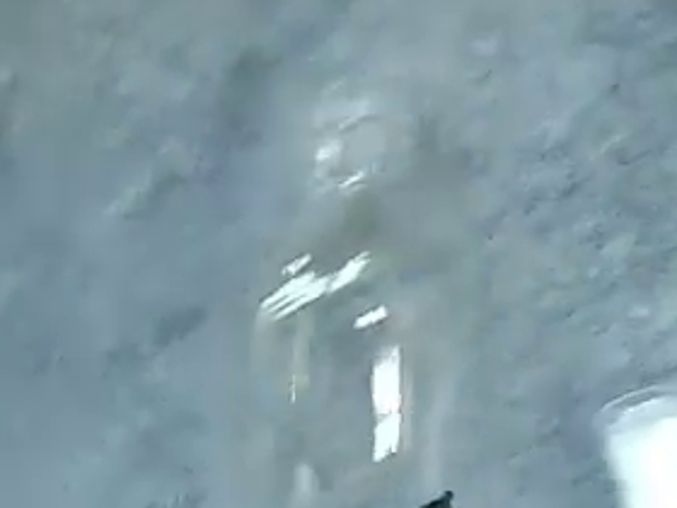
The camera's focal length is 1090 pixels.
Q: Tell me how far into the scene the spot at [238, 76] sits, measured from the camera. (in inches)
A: roughly 7.3 inches
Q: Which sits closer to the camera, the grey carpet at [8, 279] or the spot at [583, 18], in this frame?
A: the spot at [583, 18]
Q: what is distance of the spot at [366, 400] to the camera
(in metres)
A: roughly 0.197 metres
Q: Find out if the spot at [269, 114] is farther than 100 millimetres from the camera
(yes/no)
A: yes
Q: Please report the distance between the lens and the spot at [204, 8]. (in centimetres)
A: roughly 18.2 centimetres
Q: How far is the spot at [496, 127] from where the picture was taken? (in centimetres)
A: roughly 18.0 centimetres
